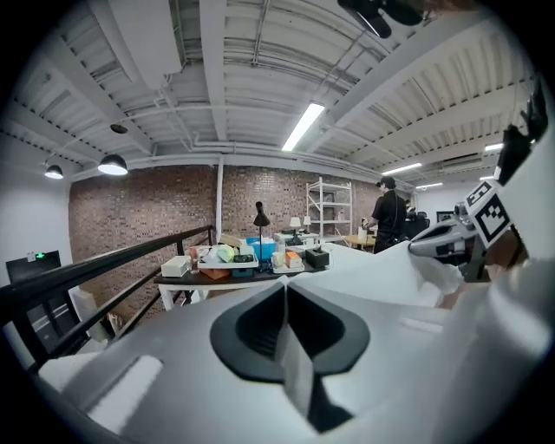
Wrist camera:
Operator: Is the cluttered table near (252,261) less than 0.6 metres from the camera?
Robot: nope
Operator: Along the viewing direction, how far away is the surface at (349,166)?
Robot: 3.40 metres
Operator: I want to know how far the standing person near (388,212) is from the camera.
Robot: 1.29 metres
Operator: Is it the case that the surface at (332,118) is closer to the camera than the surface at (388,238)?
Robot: nope
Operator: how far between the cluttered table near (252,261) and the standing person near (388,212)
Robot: 1.55 metres
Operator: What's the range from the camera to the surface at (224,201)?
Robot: 2.77 metres
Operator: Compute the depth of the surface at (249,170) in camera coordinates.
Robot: 2.94 metres
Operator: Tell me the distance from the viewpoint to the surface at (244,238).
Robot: 2.89 metres
